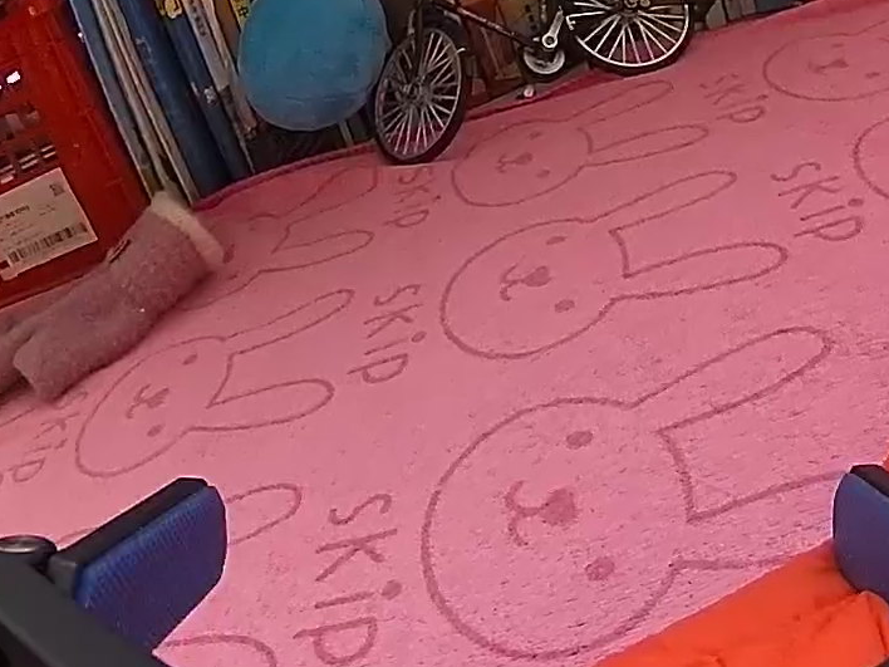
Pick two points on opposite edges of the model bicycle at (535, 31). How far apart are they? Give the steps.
Real size ≈ 14.7 cm
Endpoints: (392, 47), (699, 14)
Size in pixels = √((699 − 392)² + (47 − 14)²) = 309 px
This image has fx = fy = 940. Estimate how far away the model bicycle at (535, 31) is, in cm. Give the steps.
Distance from the camera = focal length × real size / size in pixels = 940 × 14.7 / 309 = 44.7 cm
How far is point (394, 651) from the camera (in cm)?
17.9
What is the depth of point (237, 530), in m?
0.228
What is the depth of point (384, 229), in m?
0.364
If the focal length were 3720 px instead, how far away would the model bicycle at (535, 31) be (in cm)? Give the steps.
Distance from the camera = focal length × real size / size in pixels = 3720 × 14.7 / 309 = 177.0 cm
